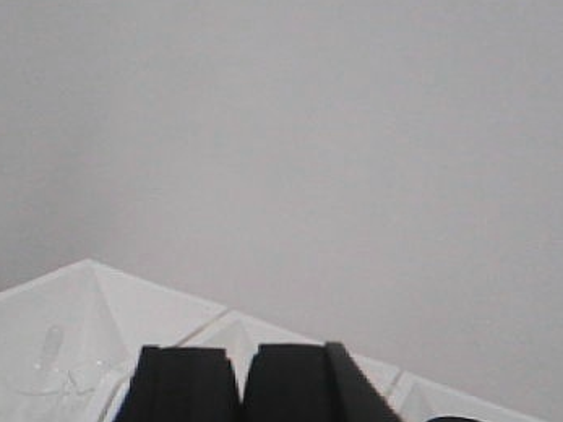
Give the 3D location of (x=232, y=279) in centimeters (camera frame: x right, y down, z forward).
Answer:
(-4.8, 6.8, 77.7)

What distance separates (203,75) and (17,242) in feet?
0.970

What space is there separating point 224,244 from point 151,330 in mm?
108

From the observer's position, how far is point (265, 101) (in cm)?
73.7

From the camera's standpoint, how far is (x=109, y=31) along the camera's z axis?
787 millimetres

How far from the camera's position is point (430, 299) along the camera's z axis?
0.710 m

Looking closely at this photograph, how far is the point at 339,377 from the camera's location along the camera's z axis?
4.18 inches

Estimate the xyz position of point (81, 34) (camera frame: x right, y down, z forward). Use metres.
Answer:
(-0.203, -0.180, 0.799)

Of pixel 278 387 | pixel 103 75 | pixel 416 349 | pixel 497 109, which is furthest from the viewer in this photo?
pixel 103 75

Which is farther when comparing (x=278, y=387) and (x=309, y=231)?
(x=309, y=231)

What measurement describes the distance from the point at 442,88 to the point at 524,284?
0.178 m

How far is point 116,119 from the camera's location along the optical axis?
799 mm

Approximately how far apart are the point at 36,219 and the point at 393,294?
39.4cm

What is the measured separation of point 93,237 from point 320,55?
310 mm

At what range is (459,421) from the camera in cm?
56.6

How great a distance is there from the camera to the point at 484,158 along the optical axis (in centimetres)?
67.6

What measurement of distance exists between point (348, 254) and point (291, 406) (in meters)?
0.630

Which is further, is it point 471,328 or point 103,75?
point 103,75

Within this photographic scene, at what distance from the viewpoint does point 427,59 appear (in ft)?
2.234

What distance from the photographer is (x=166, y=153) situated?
30.85 inches

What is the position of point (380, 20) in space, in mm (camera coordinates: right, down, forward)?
(85, -165, 689)

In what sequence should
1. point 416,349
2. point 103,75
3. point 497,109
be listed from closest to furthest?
point 497,109
point 416,349
point 103,75
